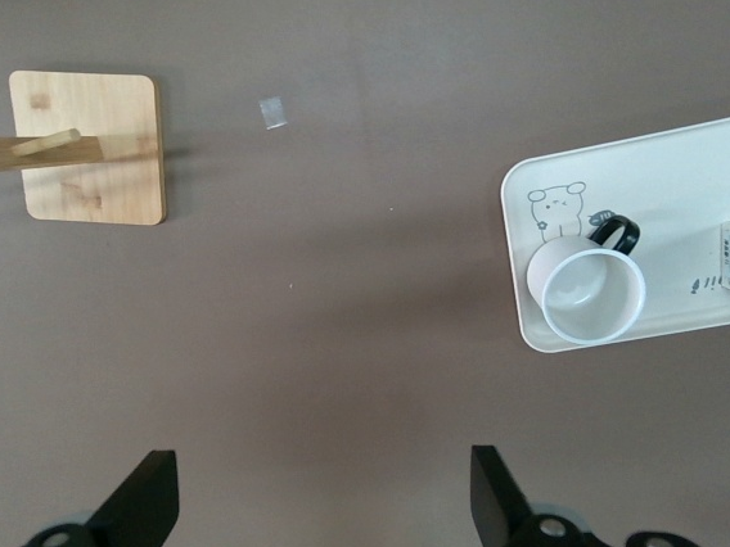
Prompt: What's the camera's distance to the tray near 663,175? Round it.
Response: 51 cm

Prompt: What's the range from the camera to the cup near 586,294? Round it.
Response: 55 cm

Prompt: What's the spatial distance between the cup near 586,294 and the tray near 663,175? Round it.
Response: 14 cm

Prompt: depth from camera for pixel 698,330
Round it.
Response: 55 cm

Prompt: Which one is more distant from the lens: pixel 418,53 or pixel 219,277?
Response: pixel 219,277

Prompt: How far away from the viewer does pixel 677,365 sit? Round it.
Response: 57 cm

